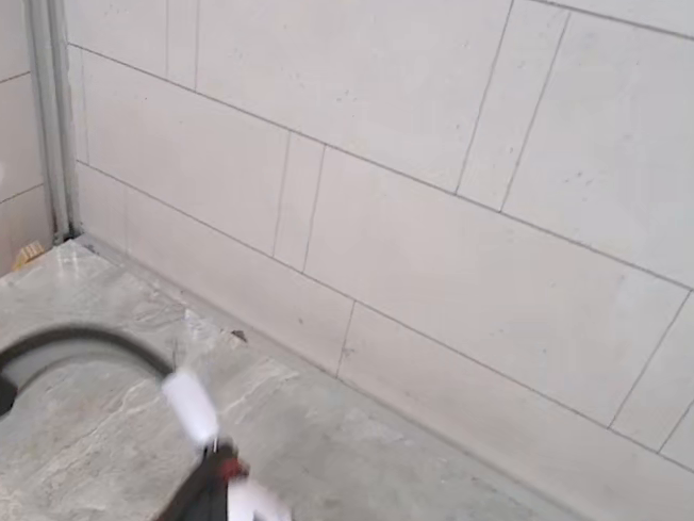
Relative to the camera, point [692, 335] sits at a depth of 57.5 cm.
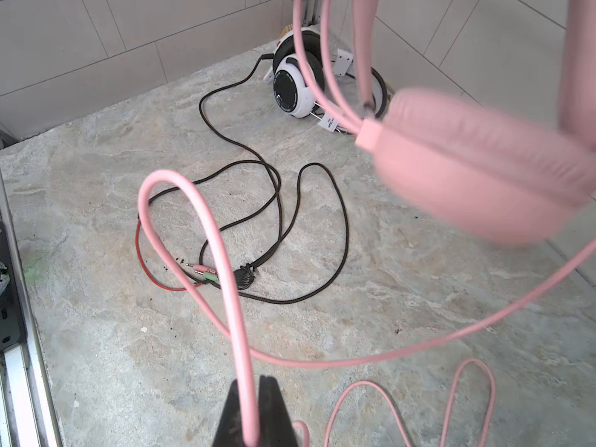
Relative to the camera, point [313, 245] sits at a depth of 45.7 cm.
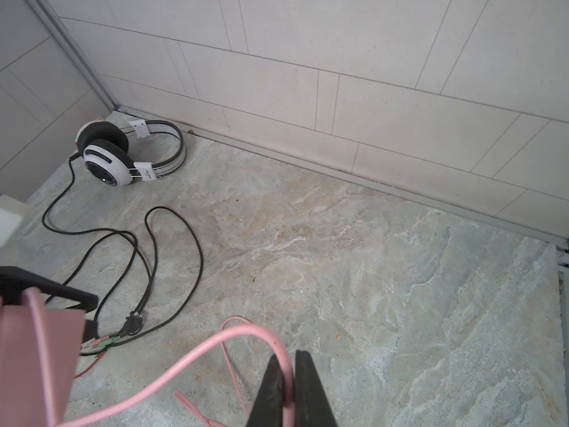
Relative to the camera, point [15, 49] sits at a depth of 56.5 cm.
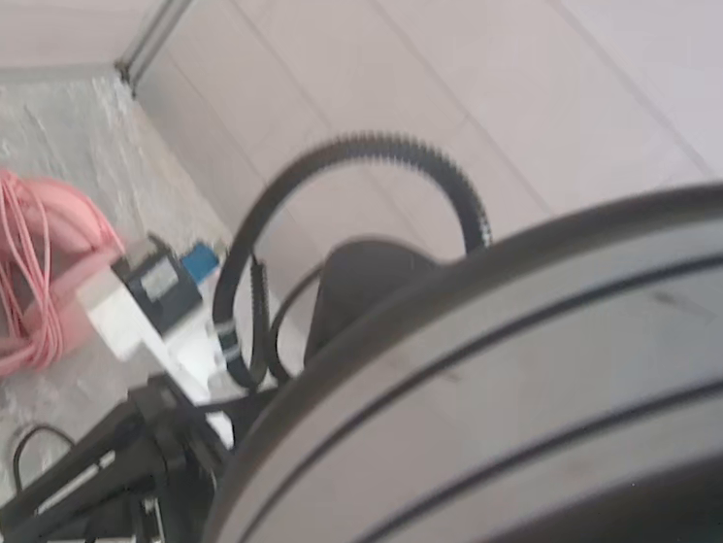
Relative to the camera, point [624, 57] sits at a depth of 72.2 cm.
